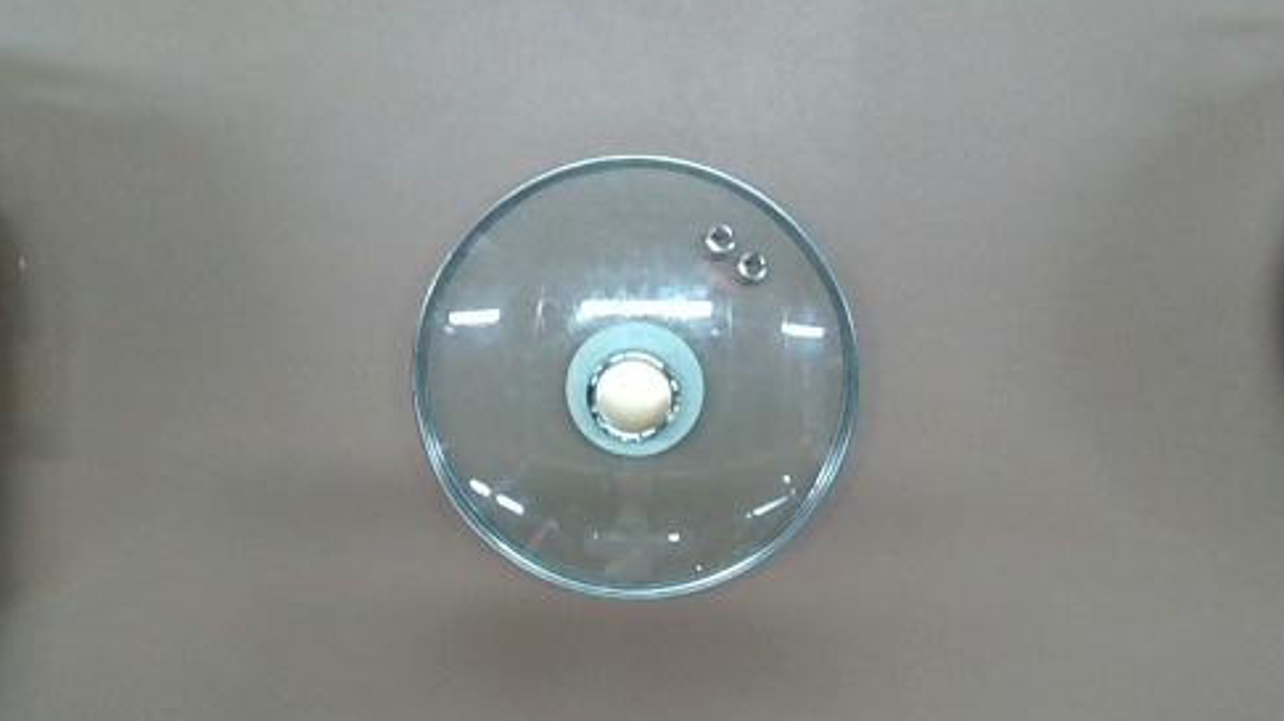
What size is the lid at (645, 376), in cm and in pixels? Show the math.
True size: about 23.8 cm
Endpoints: (416, 376), (857, 376)
Size in pixels = 857 - 416 = 441 px
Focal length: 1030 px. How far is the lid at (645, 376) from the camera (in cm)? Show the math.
Distance = focal length * true size / size in pixels = 1030 * 23.8 / 441 = 55.6 cm
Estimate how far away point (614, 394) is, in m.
0.512
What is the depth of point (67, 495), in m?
0.568
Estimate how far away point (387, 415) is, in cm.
55.9
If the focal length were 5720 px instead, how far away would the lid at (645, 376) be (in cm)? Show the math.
Distance = focal length * true size / size in pixels = 5720 * 23.8 / 441 = 308.7 cm
